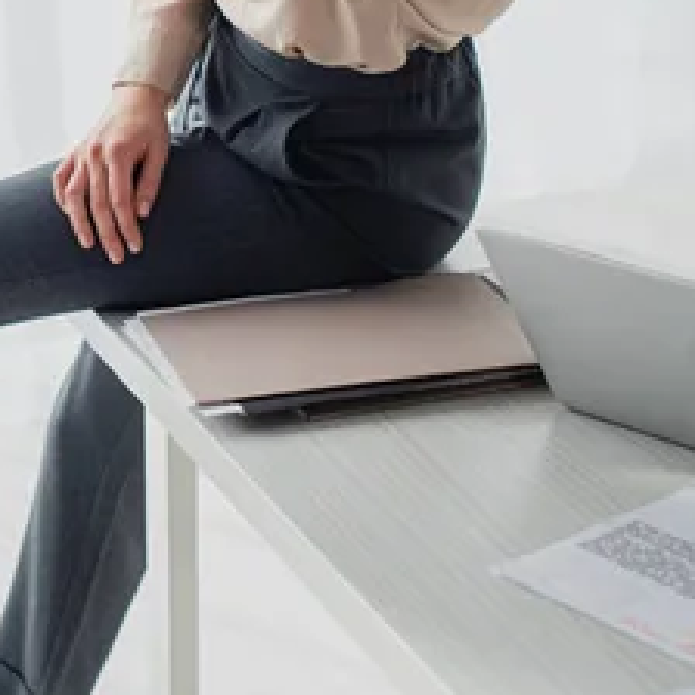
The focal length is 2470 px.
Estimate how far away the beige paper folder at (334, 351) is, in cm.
160.5
